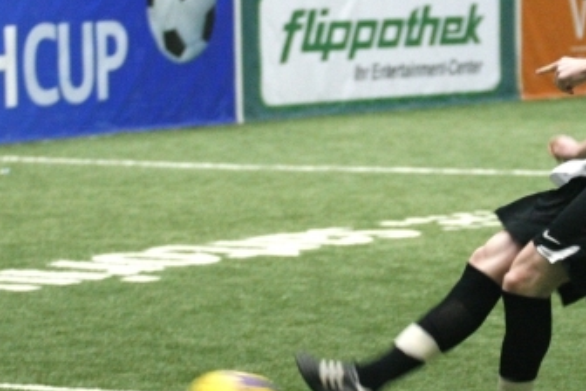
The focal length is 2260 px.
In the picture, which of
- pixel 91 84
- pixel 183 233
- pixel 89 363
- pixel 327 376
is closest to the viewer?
pixel 327 376

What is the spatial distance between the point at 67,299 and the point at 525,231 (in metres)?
3.77

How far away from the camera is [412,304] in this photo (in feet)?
31.5

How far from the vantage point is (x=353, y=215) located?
42.0 feet

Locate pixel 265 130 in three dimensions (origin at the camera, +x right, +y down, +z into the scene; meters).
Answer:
(-0.22, -0.53, 18.25)

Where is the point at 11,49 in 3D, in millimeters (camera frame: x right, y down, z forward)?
(-2093, -1084, 16907)

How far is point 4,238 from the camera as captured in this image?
11965mm

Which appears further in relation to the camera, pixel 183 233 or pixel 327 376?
pixel 183 233

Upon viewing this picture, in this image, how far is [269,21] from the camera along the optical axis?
18907 millimetres

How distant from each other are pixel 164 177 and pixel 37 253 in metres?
3.55

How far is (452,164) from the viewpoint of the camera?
1552cm

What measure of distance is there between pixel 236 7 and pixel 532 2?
12.3ft

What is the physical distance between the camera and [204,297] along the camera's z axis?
9.92 meters

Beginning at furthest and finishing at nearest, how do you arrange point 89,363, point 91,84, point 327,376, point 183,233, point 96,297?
point 91,84, point 183,233, point 96,297, point 89,363, point 327,376

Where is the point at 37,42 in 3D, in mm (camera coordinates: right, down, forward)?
(-1922, -1149, 17103)

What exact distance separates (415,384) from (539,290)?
60.8 inches

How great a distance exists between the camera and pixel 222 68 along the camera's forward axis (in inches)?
733

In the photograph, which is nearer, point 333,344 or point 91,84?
point 333,344

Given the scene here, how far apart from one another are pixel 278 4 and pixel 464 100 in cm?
248

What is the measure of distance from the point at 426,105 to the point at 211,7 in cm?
264

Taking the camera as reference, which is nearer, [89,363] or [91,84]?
[89,363]

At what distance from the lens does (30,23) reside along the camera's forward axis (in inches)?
670

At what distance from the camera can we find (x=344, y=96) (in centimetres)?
1955
